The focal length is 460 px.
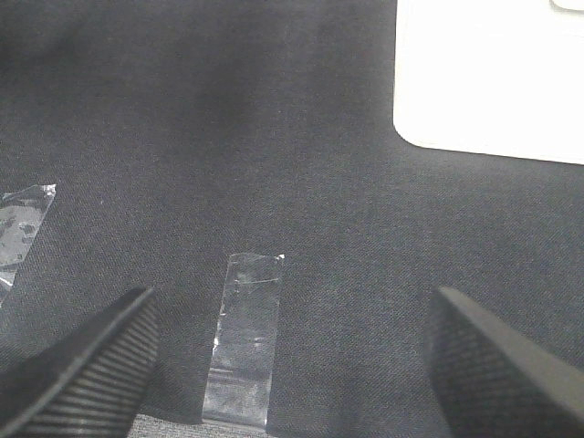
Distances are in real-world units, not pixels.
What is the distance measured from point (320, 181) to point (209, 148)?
11.1 centimetres

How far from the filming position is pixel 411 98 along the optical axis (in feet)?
1.352

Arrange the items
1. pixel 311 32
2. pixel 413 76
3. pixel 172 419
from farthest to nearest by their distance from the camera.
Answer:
pixel 311 32, pixel 413 76, pixel 172 419

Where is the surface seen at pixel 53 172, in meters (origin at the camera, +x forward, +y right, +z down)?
(0.419, -0.217, -0.028)

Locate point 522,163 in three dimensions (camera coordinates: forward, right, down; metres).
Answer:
(0.428, 0.214, -0.037)

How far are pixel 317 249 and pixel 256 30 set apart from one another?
0.284 meters

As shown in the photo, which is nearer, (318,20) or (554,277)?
(554,277)

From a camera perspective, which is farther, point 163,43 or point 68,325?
point 163,43

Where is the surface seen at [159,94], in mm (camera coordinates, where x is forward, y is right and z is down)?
(472, -137, -112)

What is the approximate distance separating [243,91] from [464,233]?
0.257m

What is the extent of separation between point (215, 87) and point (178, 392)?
11.74 inches

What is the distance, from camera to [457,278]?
1.210 feet

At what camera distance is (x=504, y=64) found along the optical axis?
1.392 feet

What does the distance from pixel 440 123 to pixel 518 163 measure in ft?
0.290

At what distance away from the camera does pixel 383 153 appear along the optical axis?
43.4cm

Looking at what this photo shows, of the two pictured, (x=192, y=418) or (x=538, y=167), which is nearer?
(x=192, y=418)

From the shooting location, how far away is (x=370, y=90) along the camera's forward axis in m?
0.477

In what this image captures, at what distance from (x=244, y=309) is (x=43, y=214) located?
0.195m

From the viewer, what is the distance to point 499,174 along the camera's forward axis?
1.384ft

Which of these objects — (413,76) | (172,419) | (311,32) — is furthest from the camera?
(311,32)

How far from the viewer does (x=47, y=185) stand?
411 millimetres

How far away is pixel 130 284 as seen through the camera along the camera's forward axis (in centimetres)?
36.3

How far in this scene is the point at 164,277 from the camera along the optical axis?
36.7 centimetres
